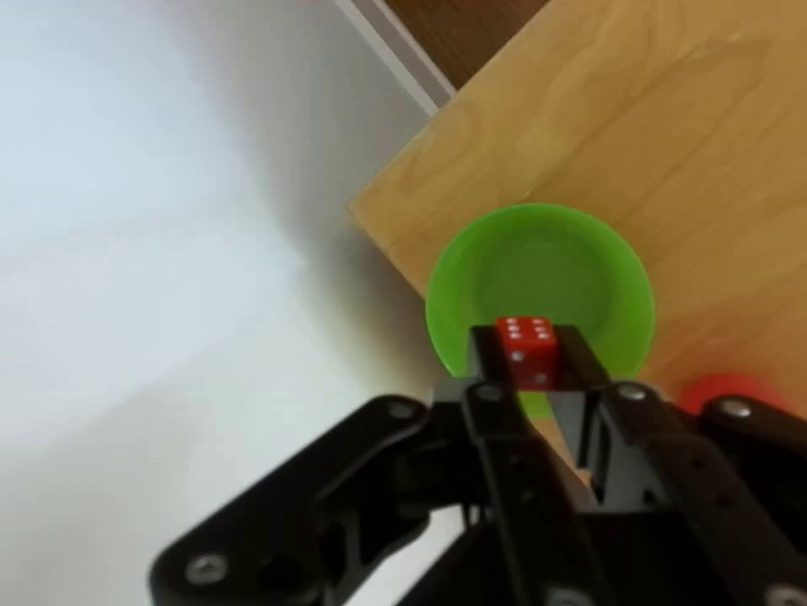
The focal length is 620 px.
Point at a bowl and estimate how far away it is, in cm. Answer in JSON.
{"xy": [543, 269], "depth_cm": 36.2}
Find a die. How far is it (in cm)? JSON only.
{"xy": [530, 341], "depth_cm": 15.6}
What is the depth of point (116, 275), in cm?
30.3
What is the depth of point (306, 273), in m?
0.415
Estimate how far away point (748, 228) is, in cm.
32.5
